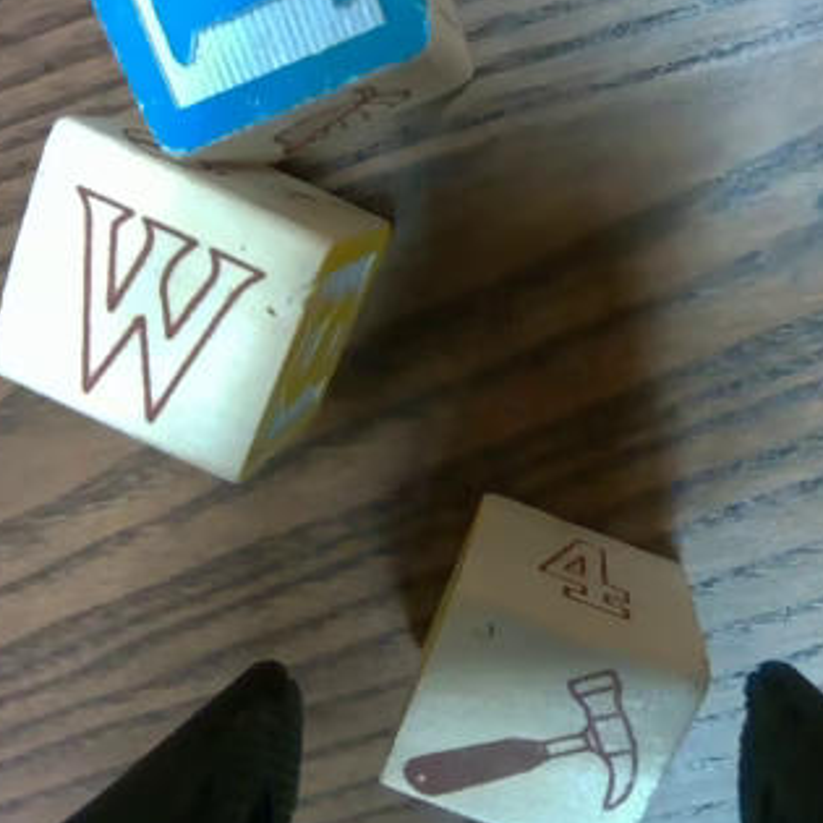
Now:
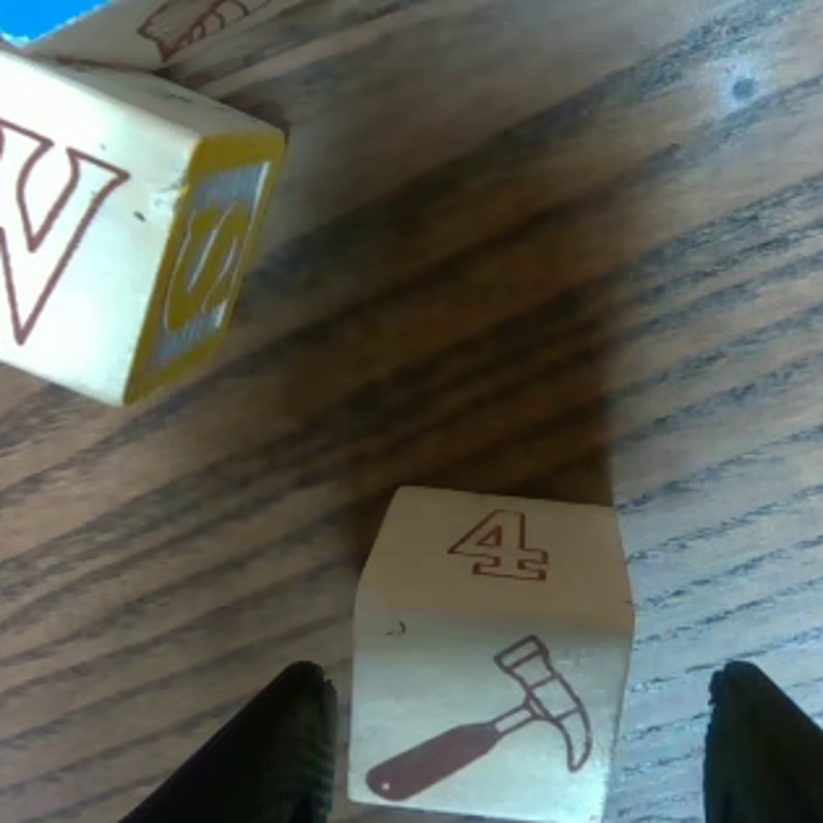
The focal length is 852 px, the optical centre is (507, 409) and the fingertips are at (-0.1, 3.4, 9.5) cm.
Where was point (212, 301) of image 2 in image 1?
[316, 380]
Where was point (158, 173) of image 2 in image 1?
[292, 274]
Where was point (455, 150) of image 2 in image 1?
[550, 246]
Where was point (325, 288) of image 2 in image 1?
[419, 368]
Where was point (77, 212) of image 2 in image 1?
[213, 305]
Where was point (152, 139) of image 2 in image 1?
[289, 243]
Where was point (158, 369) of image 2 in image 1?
[264, 445]
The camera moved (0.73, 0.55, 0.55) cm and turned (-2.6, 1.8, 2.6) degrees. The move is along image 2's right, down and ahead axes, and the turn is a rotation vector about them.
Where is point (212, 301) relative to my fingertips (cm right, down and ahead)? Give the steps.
Match in image 1: (316, 380)
Lens distortion: small
With the camera's turn undone = (316, 380) rotated by (2.6, -1.8, -2.6) degrees = (285, 350)
Disparity in x = 285 − 212 = 73 px
Pixels from centre = 285 − 507 = -222 px
Depth = (focal length × move right − pixels from centre × move ahead) ÷ disparity = (852 × 0.73 − (-222) × 0.55) ÷ 73 = (621.96 − (-122.1)) ÷ 73 = 744.06 ÷ 73 = 10.2 cm
Right of the camera = (x − centre x) × depth ÷ focal length = (212 − 507) × 10.2 ÷ 852 = -3.5 cm
Down from the camera = (y − centre y) × depth ÷ focal length = (301 − 409) × 10.2 ÷ 852 = -1.3 cm
Offset = (right, down, depth) − fingertips = (-3.5, -1.3, 10.2) − (-0.1, 3.4, 9.5) = (-3.4, -4.7, 0.7) cm
Would the fingertips close on that exact spot? no
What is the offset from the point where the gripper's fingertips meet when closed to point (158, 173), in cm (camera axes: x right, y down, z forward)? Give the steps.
Match in image 1: (292, 274)
Lens distortion: small
With the camera's turn undone = (292, 274) rotated by (2.6, -1.8, -2.6) degrees = (255, 243)
Disparity in x = 255 − 158 = 97 px
Pixels from centre = 255 − 507 = -252 px
Depth = (focal length × move right − pixels from centre × move ahead) ÷ disparity = (852 × 0.73 − (-252) × 0.55) ÷ 97 = (621.96 − (-138.6)) ÷ 97 = 760.56 ÷ 97 = 7.8 cm
Right of the camera = (x − centre x) × depth ÷ focal length = (158 − 507) × 7.8 ÷ 852 = -3.2 cm
Down from the camera = (y − centre y) × depth ÷ focal length = (173 − 409) × 7.8 ÷ 852 = -2.2 cm
Offset = (right, down, depth) − fingertips = (-3.2, -2.2, 7.8) − (-0.1, 3.4, 9.5) = (-3.1, -5.6, -1.7) cm
Would the fingertips close on that exact spot? no
